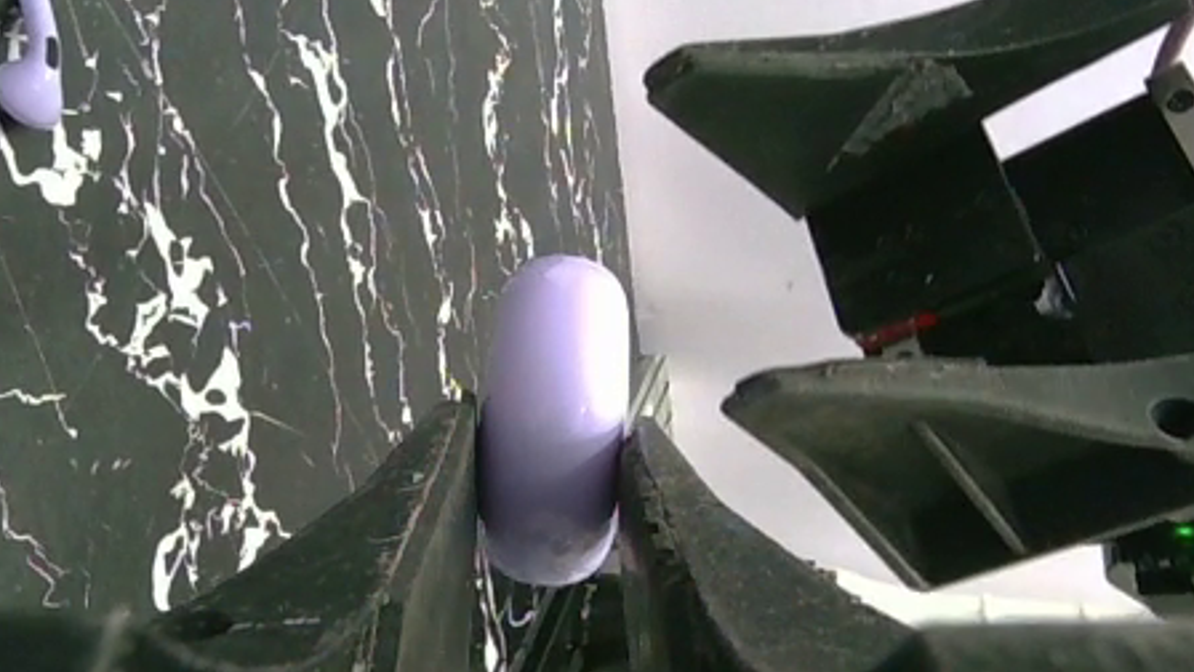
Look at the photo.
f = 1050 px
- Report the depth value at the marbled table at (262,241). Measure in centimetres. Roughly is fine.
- 32 cm from the camera.
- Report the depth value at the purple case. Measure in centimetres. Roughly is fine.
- 14 cm from the camera.
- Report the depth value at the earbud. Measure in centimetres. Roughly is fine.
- 22 cm from the camera.
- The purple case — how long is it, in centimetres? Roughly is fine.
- Somewhere around 5 cm.
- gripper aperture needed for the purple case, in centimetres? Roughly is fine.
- Something like 2 cm.
